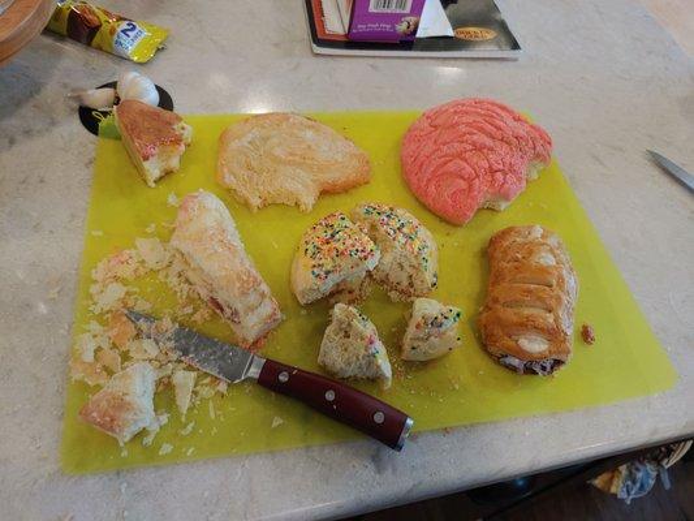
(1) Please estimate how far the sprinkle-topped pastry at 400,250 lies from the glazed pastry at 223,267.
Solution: 13.0 centimetres
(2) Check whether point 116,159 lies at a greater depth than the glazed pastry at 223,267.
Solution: Yes
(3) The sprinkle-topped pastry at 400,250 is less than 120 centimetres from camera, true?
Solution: Yes
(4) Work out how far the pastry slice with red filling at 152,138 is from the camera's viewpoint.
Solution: 60.8 centimetres
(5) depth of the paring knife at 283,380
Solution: 52.8 centimetres
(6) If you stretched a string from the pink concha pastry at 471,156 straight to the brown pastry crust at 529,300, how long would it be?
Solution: 13.8 centimetres
